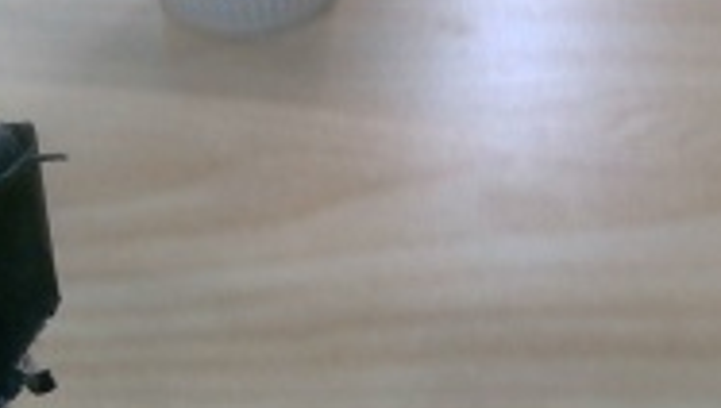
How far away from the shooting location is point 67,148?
210mm

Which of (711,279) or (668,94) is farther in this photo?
(668,94)

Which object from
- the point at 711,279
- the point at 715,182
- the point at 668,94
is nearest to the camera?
the point at 711,279

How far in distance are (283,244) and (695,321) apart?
88 mm

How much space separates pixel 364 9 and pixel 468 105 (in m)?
0.056

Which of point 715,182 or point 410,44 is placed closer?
point 715,182

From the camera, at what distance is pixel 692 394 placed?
6.28 inches

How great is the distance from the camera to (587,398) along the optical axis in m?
0.159

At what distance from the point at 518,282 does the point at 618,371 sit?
2.7 centimetres

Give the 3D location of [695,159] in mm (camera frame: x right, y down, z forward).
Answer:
(84, -11, 206)

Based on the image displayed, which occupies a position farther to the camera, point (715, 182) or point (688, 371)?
point (715, 182)

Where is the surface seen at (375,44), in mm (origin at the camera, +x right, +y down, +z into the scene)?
(5, -47, 242)

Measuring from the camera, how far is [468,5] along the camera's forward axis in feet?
0.850

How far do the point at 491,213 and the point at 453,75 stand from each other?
5.4cm

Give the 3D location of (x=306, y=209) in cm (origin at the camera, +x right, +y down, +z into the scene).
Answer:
(-1.2, 0.1, 19.4)

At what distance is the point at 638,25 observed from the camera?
0.821 ft

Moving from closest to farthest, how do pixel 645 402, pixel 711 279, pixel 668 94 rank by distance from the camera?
pixel 645 402 → pixel 711 279 → pixel 668 94

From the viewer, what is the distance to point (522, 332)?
17.0 centimetres

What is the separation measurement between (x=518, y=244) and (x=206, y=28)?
4.58 inches

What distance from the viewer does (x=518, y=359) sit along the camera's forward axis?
0.166m

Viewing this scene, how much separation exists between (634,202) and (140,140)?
121mm

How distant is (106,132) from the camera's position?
0.701 feet

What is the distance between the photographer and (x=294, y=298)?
0.177 m
